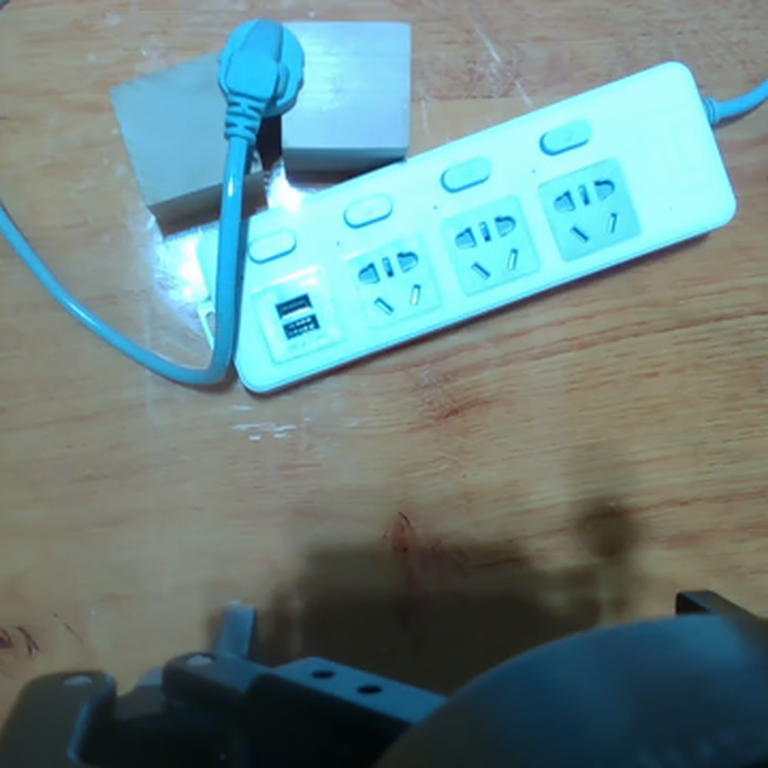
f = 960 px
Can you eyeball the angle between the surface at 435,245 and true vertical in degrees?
88

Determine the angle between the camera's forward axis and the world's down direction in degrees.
5

